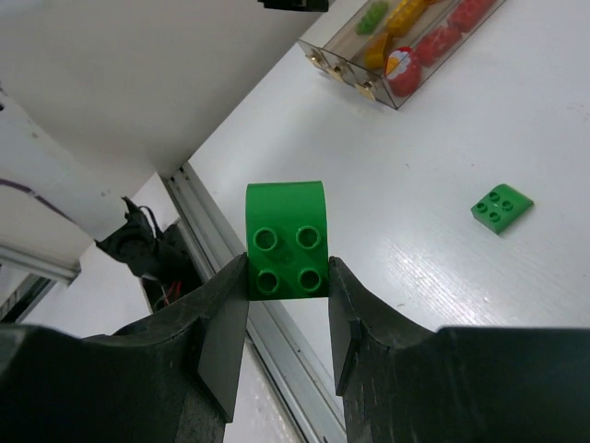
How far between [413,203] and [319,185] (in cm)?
30.7

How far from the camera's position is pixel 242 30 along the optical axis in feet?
2.408

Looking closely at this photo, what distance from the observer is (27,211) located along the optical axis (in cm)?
71.2

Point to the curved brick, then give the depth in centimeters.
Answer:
(286, 231), 14.2 centimeters

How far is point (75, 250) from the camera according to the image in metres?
0.803

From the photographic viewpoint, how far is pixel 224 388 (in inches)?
3.89

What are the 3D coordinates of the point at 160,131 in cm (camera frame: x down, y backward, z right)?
(-18.3, -75.5, -29.8)

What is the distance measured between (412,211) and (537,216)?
12.6 centimetres

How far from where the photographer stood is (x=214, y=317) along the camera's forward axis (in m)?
0.087

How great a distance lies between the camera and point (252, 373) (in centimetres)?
43.9

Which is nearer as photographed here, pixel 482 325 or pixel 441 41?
pixel 482 325

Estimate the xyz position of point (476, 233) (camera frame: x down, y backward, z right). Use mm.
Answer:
(15, -374, 180)

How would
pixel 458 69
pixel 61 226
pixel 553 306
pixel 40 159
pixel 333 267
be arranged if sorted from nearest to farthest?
pixel 333 267, pixel 553 306, pixel 40 159, pixel 458 69, pixel 61 226

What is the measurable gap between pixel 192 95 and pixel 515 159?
0.616 m

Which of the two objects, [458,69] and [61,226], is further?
[61,226]

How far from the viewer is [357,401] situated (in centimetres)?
6.8

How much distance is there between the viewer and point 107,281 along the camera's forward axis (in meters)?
0.716

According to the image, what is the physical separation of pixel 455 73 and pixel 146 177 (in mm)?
639
